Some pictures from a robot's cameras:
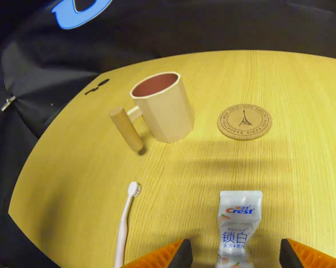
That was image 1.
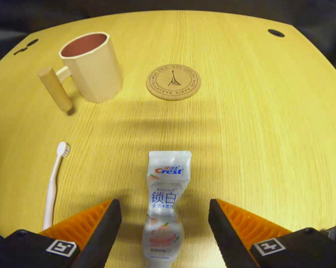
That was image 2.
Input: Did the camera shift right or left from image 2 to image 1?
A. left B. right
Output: A
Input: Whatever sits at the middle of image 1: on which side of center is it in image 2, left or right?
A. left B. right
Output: A
